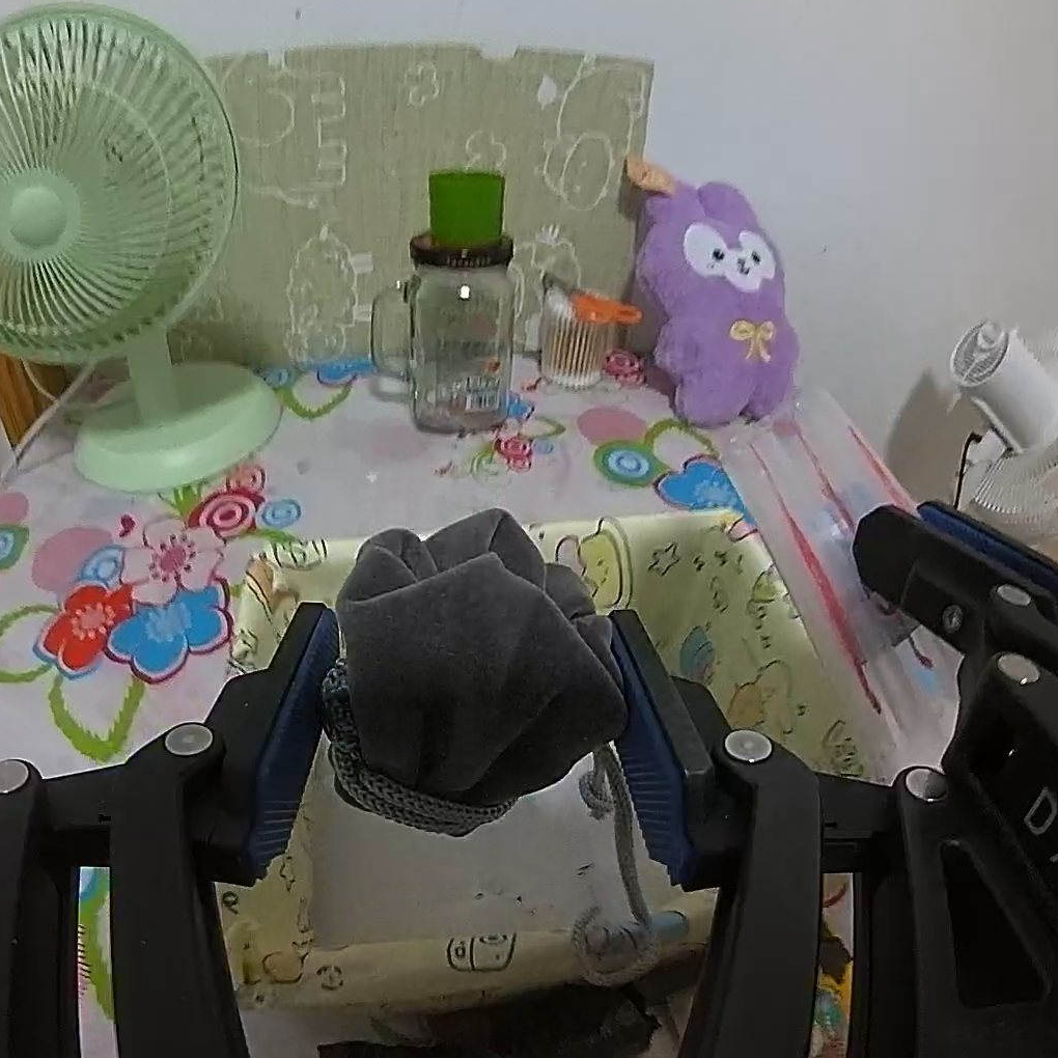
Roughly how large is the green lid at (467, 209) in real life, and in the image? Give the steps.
Physical span ≈ 4.7 cm
Edges: (430, 209), (502, 209)
Span in pixels = 502 - 430 = 72 px
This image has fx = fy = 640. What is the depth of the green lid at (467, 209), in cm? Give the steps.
Depth = focal length * physical span / span in pixels = 640 * 4.7 / 72 = 41.8 cm
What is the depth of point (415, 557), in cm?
10.4
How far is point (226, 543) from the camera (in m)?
0.37
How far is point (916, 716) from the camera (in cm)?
11.0
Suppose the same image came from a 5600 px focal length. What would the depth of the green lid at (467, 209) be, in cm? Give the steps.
Depth = focal length * physical span / span in pixels = 5600 * 4.7 / 72 = 365.6 cm
